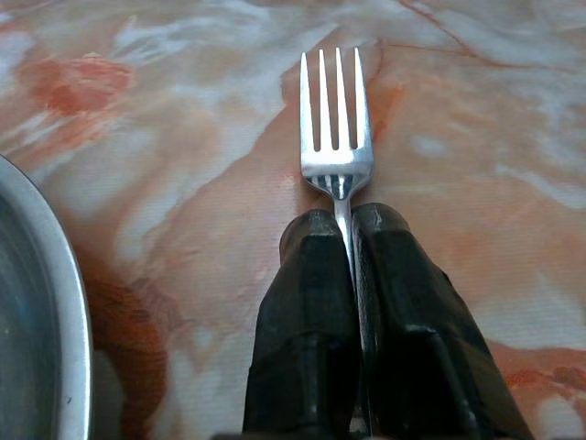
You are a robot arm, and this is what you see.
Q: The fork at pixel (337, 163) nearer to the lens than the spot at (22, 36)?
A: yes
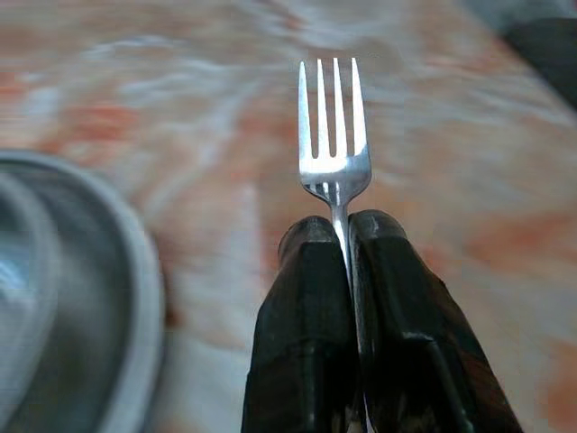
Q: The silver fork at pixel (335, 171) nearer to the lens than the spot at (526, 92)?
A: yes
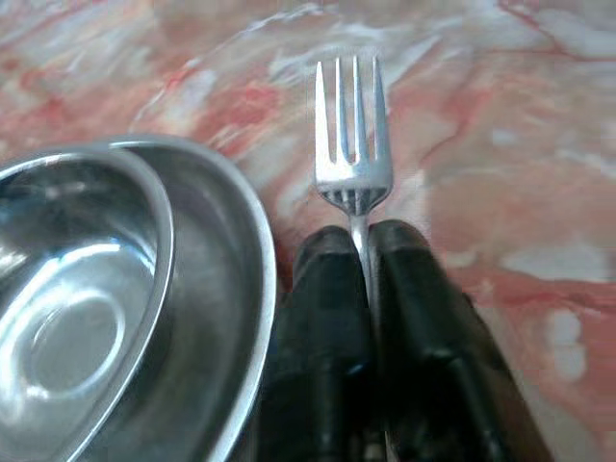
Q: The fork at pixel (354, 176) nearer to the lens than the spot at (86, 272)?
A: yes
